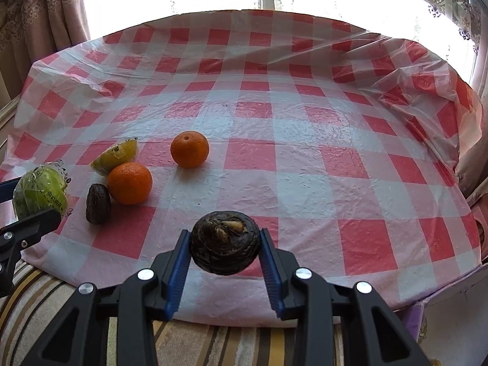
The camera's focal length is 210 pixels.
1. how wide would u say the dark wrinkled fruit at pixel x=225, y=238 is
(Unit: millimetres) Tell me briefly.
Probably around 38 millimeters.
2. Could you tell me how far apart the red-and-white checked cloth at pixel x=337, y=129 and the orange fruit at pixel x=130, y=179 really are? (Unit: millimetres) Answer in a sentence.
They're about 277 millimeters apart.
